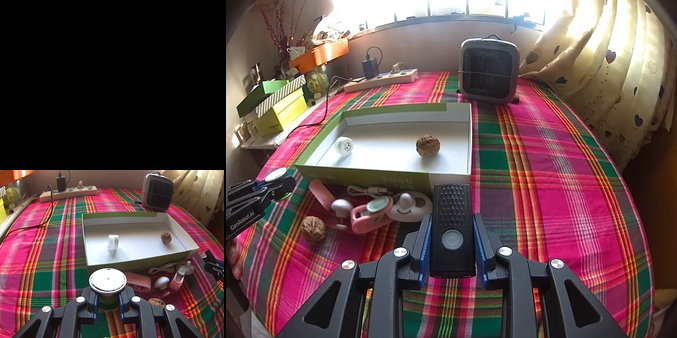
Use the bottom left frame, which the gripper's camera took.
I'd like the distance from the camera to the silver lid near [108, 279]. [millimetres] 98 mm
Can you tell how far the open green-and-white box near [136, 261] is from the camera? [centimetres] 15.5 cm
